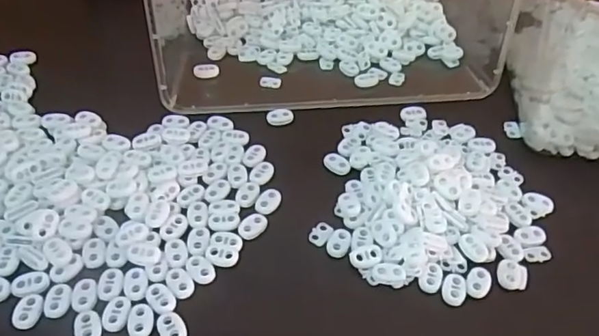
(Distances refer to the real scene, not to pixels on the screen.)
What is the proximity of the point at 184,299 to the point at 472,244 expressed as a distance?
0.196m

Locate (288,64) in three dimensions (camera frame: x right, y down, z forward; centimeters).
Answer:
(-1.1, -9.9, 50.8)

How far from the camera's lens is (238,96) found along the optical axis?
1.555ft

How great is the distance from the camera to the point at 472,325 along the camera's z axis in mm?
369

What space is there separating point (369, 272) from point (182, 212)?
0.139 m

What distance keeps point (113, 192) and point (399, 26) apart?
316mm

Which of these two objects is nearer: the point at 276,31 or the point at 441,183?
the point at 441,183

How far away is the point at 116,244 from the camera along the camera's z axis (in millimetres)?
359

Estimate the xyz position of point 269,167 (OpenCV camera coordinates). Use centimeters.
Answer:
(-2.4, 0.0, 41.8)

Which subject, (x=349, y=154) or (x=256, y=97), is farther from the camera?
(x=256, y=97)

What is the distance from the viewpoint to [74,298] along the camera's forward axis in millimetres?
337

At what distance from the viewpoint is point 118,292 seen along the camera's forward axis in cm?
34.1

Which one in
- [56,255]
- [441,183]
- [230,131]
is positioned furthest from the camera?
[230,131]

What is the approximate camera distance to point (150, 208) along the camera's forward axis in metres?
0.378

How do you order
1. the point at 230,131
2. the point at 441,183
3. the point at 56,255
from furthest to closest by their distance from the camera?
the point at 230,131 → the point at 441,183 → the point at 56,255

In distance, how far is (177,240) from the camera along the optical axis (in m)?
0.368

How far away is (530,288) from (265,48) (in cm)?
31.6

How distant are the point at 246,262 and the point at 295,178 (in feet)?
0.269

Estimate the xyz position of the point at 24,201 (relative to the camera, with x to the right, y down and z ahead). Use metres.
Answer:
(-0.195, 0.024, 0.378)

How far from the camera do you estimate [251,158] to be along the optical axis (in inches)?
16.66

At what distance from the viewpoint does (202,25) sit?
0.534 m

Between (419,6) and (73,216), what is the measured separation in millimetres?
378
